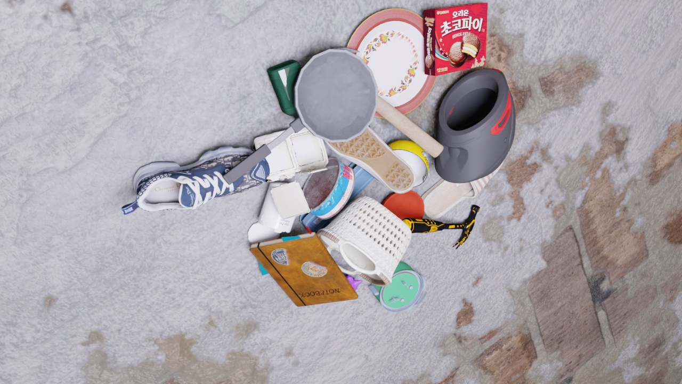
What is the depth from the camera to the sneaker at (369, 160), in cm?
105.5
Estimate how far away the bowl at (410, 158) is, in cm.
111.9
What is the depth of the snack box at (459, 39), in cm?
106.6
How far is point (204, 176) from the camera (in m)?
0.871
